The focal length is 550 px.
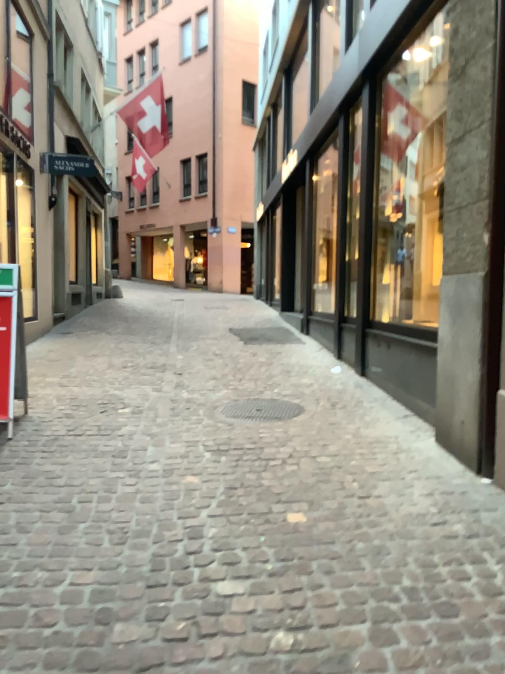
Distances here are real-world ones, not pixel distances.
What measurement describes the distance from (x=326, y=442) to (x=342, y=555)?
1425 mm

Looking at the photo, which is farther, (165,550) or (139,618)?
(165,550)

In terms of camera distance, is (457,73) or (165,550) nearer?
(165,550)

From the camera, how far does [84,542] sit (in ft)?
7.96

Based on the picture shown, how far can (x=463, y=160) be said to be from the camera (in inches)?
129

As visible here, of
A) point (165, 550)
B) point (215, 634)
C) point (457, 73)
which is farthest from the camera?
point (457, 73)

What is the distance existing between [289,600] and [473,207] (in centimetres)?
242

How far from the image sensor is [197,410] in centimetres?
447

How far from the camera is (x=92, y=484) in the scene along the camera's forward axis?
3.02 m

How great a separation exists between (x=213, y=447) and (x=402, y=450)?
1.23m

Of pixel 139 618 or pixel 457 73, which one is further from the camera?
pixel 457 73

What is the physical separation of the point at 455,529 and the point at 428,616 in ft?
2.23

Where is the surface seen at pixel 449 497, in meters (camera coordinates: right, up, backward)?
(1.03, -0.87, -2.85)

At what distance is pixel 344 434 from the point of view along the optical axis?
152 inches

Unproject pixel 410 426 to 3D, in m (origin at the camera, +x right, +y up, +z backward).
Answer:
(1.17, -0.71, -4.05)

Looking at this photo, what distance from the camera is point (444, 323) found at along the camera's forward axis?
3482 mm

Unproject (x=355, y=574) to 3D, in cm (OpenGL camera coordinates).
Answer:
(41, -96, -218)

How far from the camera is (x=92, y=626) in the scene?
1.91 meters

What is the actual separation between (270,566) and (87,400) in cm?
285

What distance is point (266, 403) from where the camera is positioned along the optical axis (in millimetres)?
4676

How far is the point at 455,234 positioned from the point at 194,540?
2.32 metres

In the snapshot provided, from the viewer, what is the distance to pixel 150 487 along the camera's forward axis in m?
3.00

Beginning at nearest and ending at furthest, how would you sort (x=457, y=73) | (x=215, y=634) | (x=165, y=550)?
(x=215, y=634)
(x=165, y=550)
(x=457, y=73)
